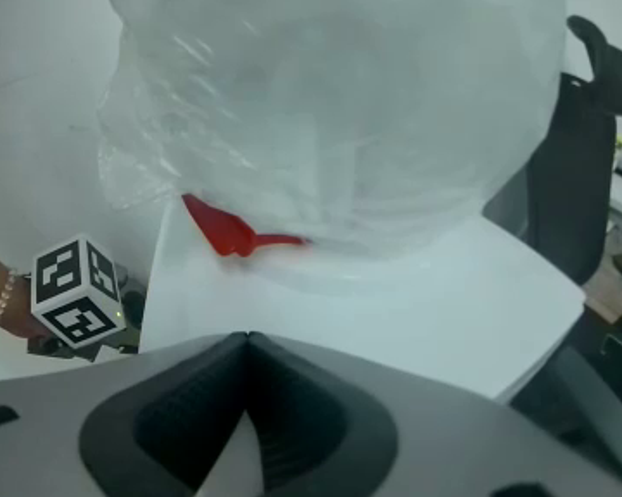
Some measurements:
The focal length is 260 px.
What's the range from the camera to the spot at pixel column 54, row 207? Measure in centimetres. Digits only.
21.0

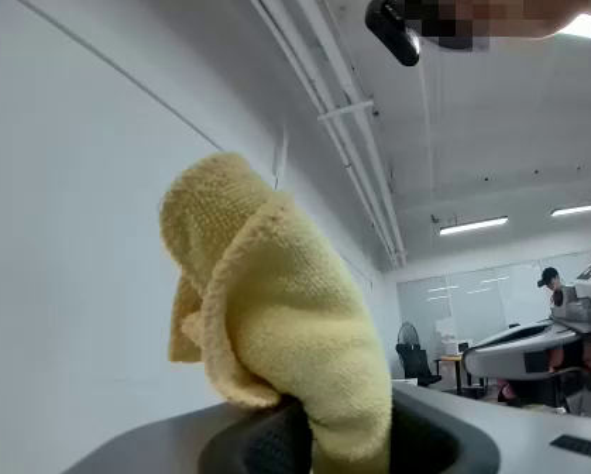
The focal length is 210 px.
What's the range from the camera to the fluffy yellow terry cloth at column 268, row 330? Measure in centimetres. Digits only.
6.6

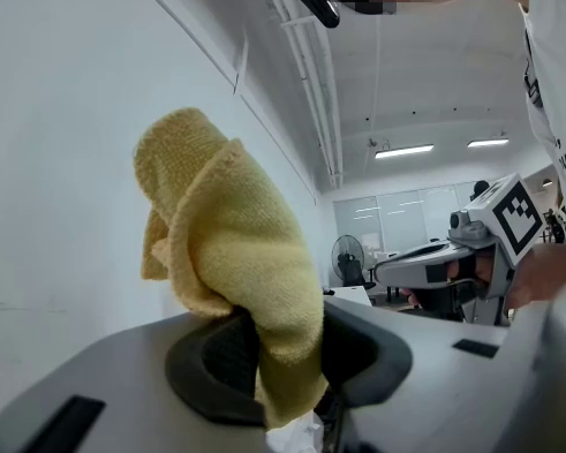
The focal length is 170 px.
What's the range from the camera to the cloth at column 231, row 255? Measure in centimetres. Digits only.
7.5

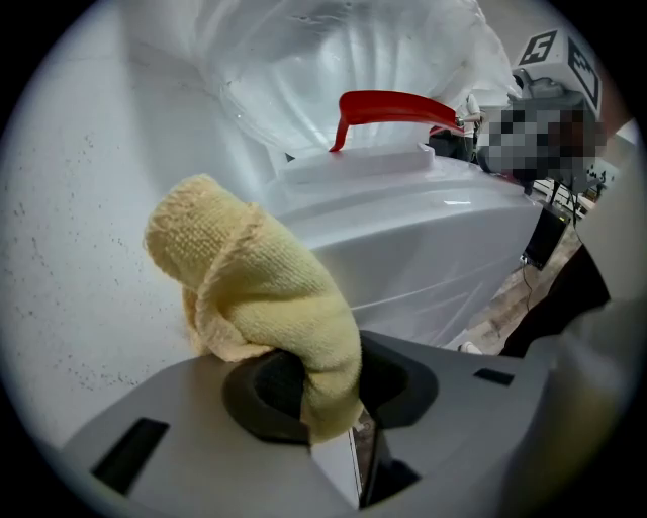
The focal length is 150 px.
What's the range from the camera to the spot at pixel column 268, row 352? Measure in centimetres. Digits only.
6.4

